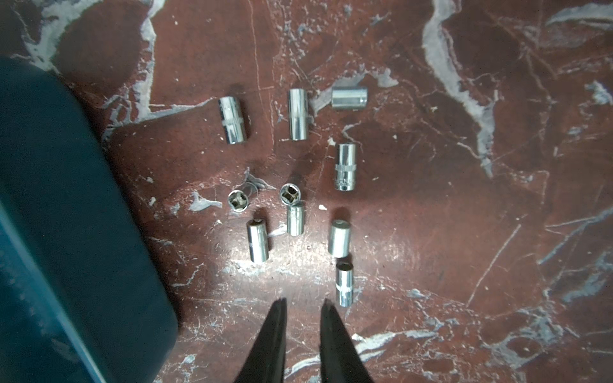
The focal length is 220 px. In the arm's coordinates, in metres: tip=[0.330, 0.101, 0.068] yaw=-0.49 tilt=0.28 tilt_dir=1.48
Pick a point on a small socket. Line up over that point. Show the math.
Small socket: at (290, 192)
Spot straight below the gripper: (312, 247)
Offset right in the image ≈ -0.012 m
Offset up in the image ≈ 0.042 m
Image right, in the arm's axes = (cos(yaw), sin(yaw)) = (cos(-0.49), sin(-0.49)) = (0.882, -0.471)
Image up, in the arm's axes = (-sin(yaw), cos(yaw)) = (0.471, 0.882)
Move = offset right × image right + offset up × image up = -0.012 × (0.882, -0.471) + 0.042 × (0.471, 0.882) = (0.009, 0.043) m
Target = tip + move = (0.330, 0.101) + (0.009, 0.043) = (0.339, 0.144) m
Length of the move = √(0.009² + 0.043²) = 0.044 m
Lined up to begin with (within 0.02 m)? 0.044 ≥ 0.02, so no
